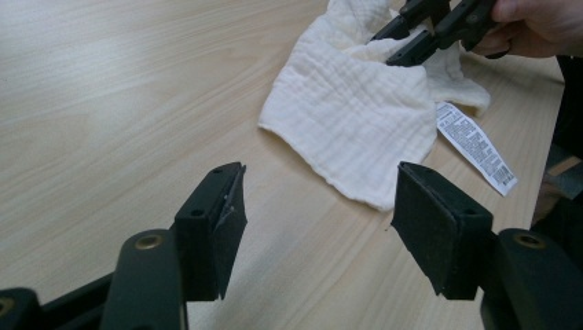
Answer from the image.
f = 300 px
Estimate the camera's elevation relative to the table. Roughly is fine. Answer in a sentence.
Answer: It's 0.15 metres up.
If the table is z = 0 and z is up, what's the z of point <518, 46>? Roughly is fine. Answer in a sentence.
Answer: It's 0.04 metres up.
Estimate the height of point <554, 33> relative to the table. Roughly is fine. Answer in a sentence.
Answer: Its height is 0.07 metres.
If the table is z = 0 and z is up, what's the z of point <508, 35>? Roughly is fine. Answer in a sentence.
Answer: Its height is 0.05 metres.
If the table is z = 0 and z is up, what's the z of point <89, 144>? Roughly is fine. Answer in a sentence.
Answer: It's 0.00 metres up.
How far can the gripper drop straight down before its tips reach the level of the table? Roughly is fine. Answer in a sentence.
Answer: The tips are 0.06 metres up.
